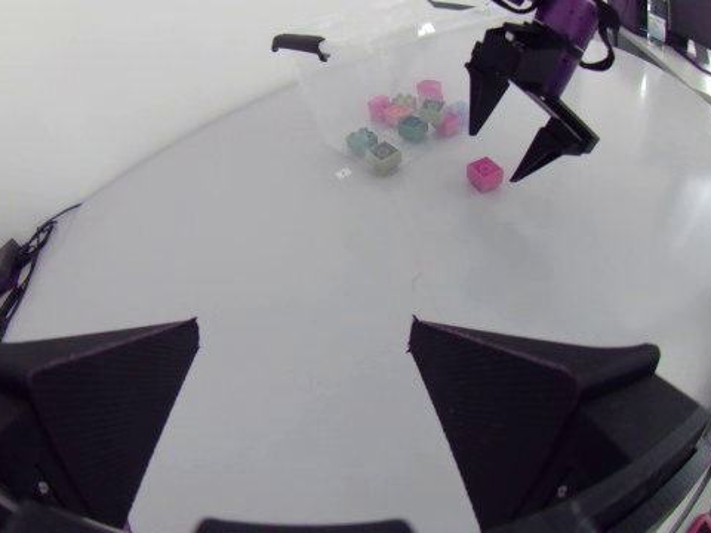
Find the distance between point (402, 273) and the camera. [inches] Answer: about 13.2 inches
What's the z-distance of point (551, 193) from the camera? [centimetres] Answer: about 35.1 centimetres
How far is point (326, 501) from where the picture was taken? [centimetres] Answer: about 21.9 centimetres
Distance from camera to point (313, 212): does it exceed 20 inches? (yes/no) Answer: no
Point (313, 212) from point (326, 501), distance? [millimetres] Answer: about 315 millimetres
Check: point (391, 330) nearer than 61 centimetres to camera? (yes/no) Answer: yes
